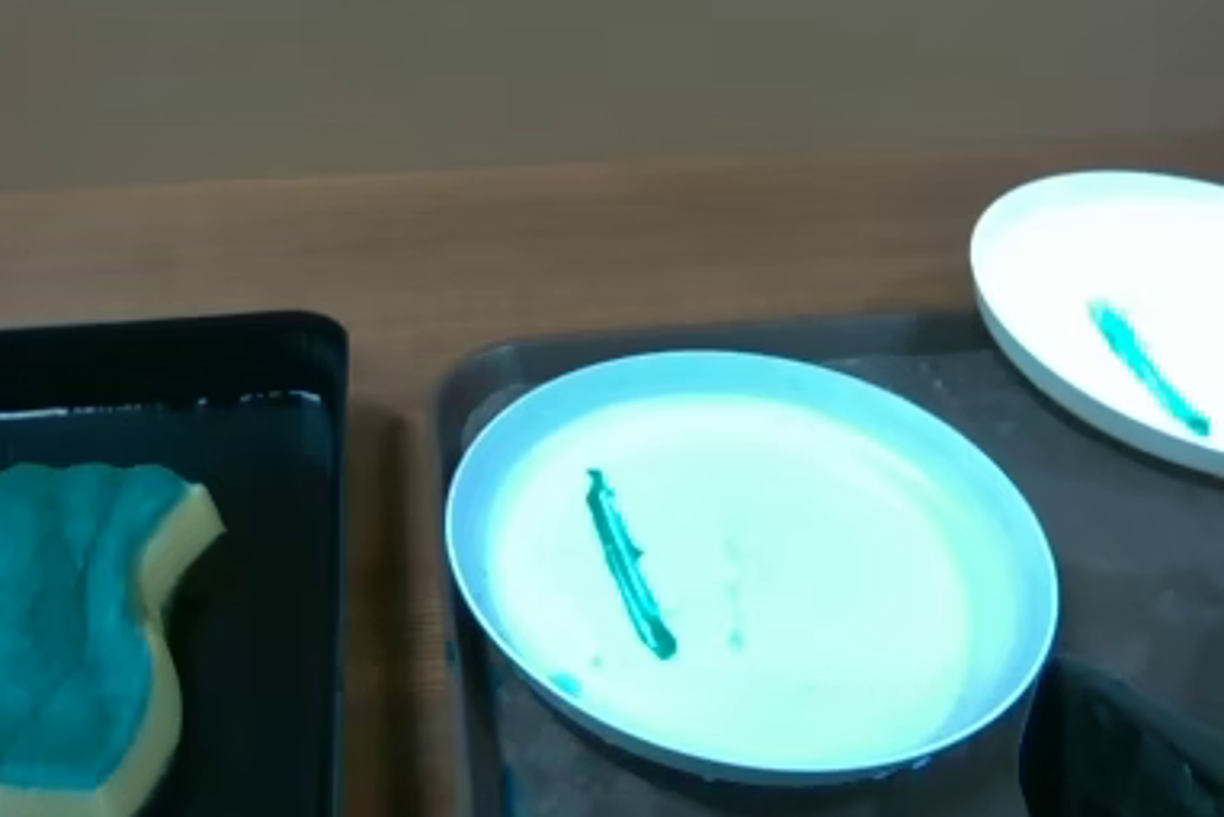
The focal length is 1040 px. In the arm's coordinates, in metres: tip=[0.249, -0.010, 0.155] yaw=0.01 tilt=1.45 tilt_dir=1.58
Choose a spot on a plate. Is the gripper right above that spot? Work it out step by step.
Plate: pixel (751, 565)
Where the gripper would land: below the image
Gap right in the image ~ 0.077 m
Gap up in the image ~ 0.183 m
Image right, in the arm's axes = (cos(yaw), sin(yaw)) = (cos(0.01), sin(0.01)) = (1.000, 0.010)
Image up, in the arm's axes = (-sin(yaw), cos(yaw)) = (-0.010, 1.000)
Move = gap right * image right + gap up * image up = 0.077 * (1.000, 0.010) + 0.183 * (-0.010, 1.000) = (0.075, 0.184) m
New position = tip + move = (0.249, -0.010) + (0.075, 0.184) = (0.324, 0.174) m
Length of the move = sqrt(0.075**2 + 0.184**2) = 0.199 m
Lined up (within 0.02 m)? 0.199 >= 0.02, so no
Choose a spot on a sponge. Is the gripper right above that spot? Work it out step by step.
Sponge: pixel (81, 536)
Where the gripper would land: below the image
Gap right in the image ~ -0.129 m
Gap up in the image ~ 0.168 m
Image right, in the arm's axes = (cos(yaw), sin(yaw)) = (cos(0.01), sin(0.01)) = (1.000, 0.010)
Image up, in the arm's axes = (-sin(yaw), cos(yaw)) = (-0.010, 1.000)
Move = gap right * image right + gap up * image up = -0.129 * (1.000, 0.010) + 0.168 * (-0.010, 1.000) = (-0.131, 0.167) m
New position = tip + move = (0.249, -0.010) + (-0.131, 0.167) = (0.118, 0.157) m
Length of the move = sqrt((-0.131)**2 + 0.167**2) = 0.212 m
Lined up (within 0.02 m)? 0.212 >= 0.02, so no
